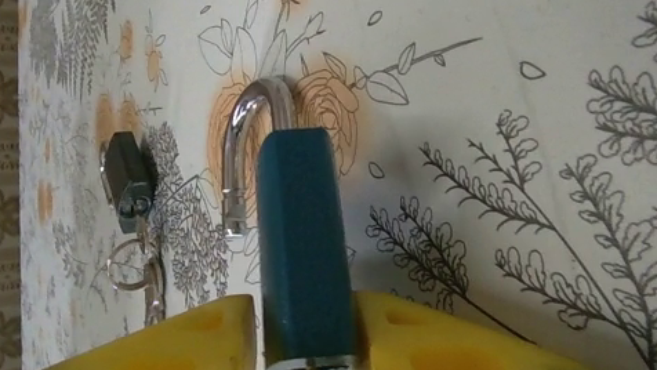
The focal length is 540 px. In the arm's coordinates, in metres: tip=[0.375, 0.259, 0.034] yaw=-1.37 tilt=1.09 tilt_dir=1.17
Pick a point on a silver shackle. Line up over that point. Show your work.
Silver shackle: at (246, 144)
Going straight down, the gripper lands at: (388, 304)
Gap right in the image ≈ -0.049 m
Gap up in the image ≈ 0.032 m
Image right, in the arm's axes = (cos(yaw), sin(yaw)) = (cos(-1.37), sin(-1.37)) = (0.199, -0.980)
Image up, in the arm's axes = (-sin(yaw), cos(yaw)) = (0.980, 0.199)
Move = gap right × image right + gap up × image up = -0.049 × (0.199, -0.980) + 0.032 × (0.980, 0.199) = (0.022, 0.054) m
Target = tip + move = (0.375, 0.259) + (0.022, 0.054) = (0.397, 0.313) m
Distance to move = √(0.022² + 0.054²) = 0.058 m
Lined up to begin with (within 0.02 m)? 0.058 ≥ 0.02, so no
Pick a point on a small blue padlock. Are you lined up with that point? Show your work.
Small blue padlock: at (301, 227)
Going straight down, the gripper lands at: (388, 304)
Gap right in the image ≈ 0.013 m, after correcting for the viewing angle (in raw pixels, the point is left of the landing spot)
Gap up in the image ≈ 0.018 m
Image right, in the arm's axes = (cos(yaw), sin(yaw)) = (cos(-1.37), sin(-1.37)) = (0.199, -0.980)
Image up, in the arm's axes = (-sin(yaw), cos(yaw)) = (0.980, 0.199)
Move = gap right × image right + gap up × image up = 0.013 × (0.199, -0.980) + 0.018 × (0.980, 0.199) = (0.020, -0.009) m
Target = tip + move = (0.375, 0.259) + (0.020, -0.009) = (0.395, 0.250) m
Distance to move = √(0.020² + (-0.009)²) = 0.022 m
Lined up (within 0.02 m)? 0.022 ≥ 0.02, so no
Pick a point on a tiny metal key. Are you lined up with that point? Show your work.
Tiny metal key: at (153, 293)
Going straight down, the gripper lands at: (388, 304)
Gap right in the image ≈ -0.126 m
Gap up in the image ≈ -0.021 m, after correcting for the viewing angle (in raw pixels, the point is above the landing spot)
Image right, in the arm's axes = (cos(yaw), sin(yaw)) = (cos(-1.37), sin(-1.37)) = (0.199, -0.980)
Image up, in the arm's axes = (-sin(yaw), cos(yaw)) = (0.980, 0.199)
Move = gap right × image right + gap up × image up = -0.126 × (0.199, -0.980) + (-0.021) × (0.980, 0.199) = (-0.046, 0.119) m
Target = tip + move = (0.375, 0.259) + (-0.046, 0.119) = (0.329, 0.378) m
Distance to move = √((-0.046)² + 0.119²) = 0.128 m
Lined up (within 0.02 m)? 0.128 ≥ 0.02, so no
